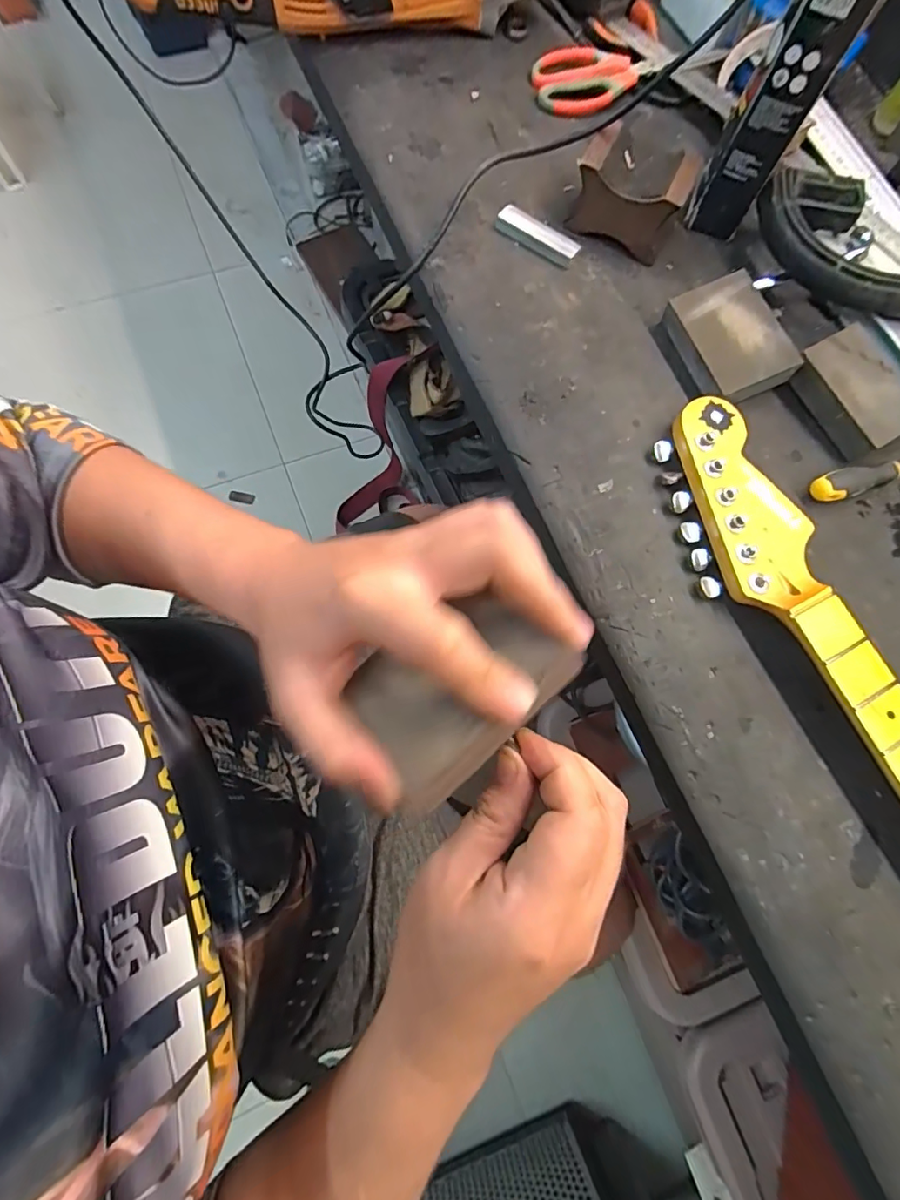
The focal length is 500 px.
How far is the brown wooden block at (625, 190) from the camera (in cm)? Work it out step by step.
Endpoints: (646, 114), (579, 235)
Real size ≈ 12.5 cm
Apparent size = √((646 - 579)² + (235 - 114)²) = 138 px
Distance from the camera = focal length × real size / apparent size = 500 × 12.5 / 138 = 45.3 cm
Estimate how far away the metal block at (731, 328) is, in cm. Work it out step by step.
Endpoints: (692, 289), (761, 394)
Real size ≈ 10.8 cm
Apparent size = √((761 - 692)² + (394 - 289)²) = 126 px
Distance from the camera = focal length × real size / apparent size = 500 × 10.8 / 126 = 42.9 cm
